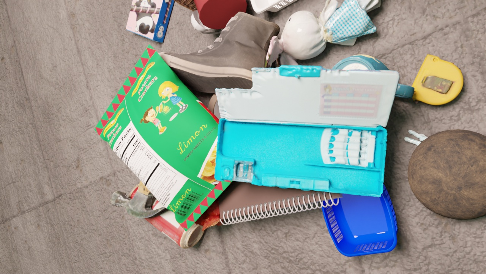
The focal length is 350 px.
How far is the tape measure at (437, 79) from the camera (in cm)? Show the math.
Edge pixels: (448, 61), (428, 104)
True size ≈ 6.5 cm
Size in the image = √((448 - 428)² + (104 - 61)²) = 47 px
Depth = focal length · true size / size in the image = 350 · 6.5 / 47 = 48.4 cm
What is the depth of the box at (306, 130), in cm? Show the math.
Edge pixels: (218, 130), (387, 131)
True size ≈ 22.7 cm
Size in the image = √((387 - 218)² + (131 - 130)²) = 169 px
Depth = focal length · true size / size in the image = 350 · 22.7 / 169 = 47.0 cm
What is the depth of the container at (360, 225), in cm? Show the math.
Edge pixels: (328, 231), (395, 216)
True size ≈ 10.4 cm
Size in the image = √((395 - 328)² + (231 - 216)²) = 69 px
Depth = focal length · true size / size in the image = 350 · 10.4 / 69 = 52.8 cm
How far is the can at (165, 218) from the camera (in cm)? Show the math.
Edge pixels: (129, 196), (199, 240)
True size ≈ 17.0 cm
Size in the image = √((199 - 129)² + (240 - 196)²) = 83 px
Depth = focal length · true size / size in the image = 350 · 17.0 / 83 = 71.7 cm
